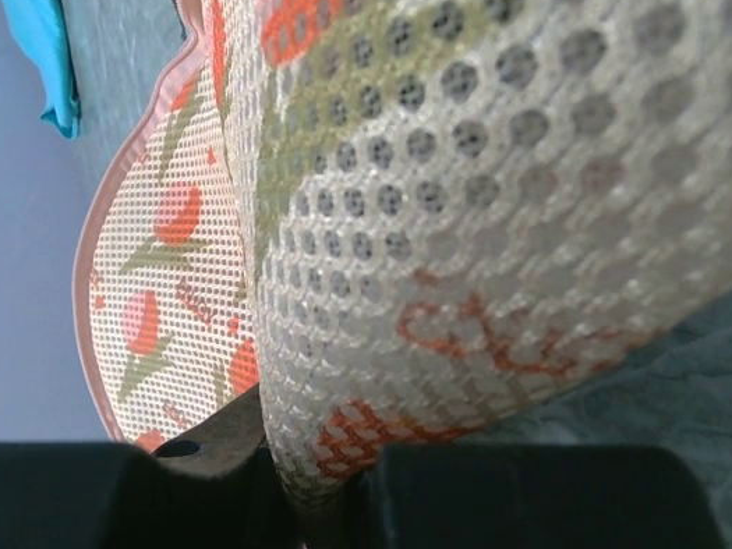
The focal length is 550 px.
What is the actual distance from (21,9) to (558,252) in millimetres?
639

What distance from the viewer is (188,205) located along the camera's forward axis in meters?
0.18

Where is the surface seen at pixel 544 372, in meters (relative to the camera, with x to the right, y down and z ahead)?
(0.020, 0.011, 0.061)

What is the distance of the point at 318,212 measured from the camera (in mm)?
64

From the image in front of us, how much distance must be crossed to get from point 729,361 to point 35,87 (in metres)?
0.79

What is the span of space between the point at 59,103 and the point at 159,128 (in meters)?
0.43

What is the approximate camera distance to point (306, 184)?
64 mm

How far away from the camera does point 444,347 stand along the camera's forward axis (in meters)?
0.06

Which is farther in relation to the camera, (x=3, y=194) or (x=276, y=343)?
(x=3, y=194)

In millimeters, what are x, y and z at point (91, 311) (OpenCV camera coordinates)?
(-116, 16, 226)

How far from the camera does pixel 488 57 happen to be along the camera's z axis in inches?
1.88

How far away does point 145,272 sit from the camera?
20.5 centimetres

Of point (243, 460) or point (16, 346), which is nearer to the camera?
point (243, 460)

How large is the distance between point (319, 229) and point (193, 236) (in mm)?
130

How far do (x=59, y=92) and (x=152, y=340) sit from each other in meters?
0.43

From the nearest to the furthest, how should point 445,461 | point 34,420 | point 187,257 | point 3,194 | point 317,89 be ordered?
point 445,461
point 317,89
point 187,257
point 3,194
point 34,420

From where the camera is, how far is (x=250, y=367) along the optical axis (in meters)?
0.17

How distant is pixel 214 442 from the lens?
7.6cm

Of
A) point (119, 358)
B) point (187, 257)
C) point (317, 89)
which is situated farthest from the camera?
point (119, 358)

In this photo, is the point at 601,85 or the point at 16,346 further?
the point at 16,346

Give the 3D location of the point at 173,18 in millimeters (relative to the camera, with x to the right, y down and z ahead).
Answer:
(-91, -121, 255)

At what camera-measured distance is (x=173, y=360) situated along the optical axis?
201 mm
